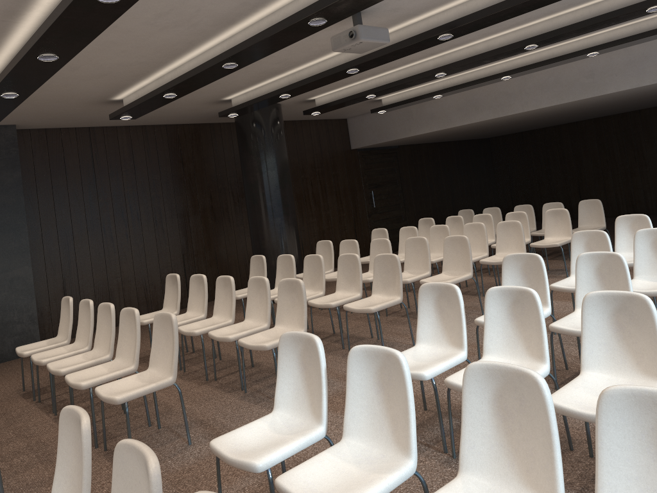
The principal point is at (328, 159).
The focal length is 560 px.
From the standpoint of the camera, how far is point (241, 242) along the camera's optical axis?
10391mm

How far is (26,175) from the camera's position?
8.21 m

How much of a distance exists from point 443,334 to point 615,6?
391 centimetres

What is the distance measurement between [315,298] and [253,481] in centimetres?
310

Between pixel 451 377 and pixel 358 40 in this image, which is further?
pixel 358 40

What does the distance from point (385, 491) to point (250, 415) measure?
2404 millimetres

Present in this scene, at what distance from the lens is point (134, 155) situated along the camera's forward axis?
930 cm

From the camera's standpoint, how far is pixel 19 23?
13.4 feet

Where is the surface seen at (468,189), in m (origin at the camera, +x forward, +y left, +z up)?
(15.15, -3.76, -0.79)

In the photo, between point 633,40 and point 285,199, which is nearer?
point 633,40

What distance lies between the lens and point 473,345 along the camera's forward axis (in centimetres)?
528

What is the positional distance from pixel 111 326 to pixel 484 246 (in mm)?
4867

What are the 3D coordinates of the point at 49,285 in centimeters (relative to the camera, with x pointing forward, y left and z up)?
(822, 407, -184)

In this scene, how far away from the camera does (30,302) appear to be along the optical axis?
767 centimetres

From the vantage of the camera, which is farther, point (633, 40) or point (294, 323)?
point (633, 40)

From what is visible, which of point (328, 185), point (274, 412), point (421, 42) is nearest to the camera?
point (274, 412)

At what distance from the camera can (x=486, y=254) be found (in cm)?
761

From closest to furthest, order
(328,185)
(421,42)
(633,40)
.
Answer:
1. (421,42)
2. (633,40)
3. (328,185)

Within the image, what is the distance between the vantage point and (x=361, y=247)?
1233 cm

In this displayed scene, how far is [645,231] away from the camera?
5017 millimetres

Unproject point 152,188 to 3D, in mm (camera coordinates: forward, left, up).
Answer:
(9420, 2950, -482)

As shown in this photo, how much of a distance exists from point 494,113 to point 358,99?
2.77 meters

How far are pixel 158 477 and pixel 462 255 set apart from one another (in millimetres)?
5257
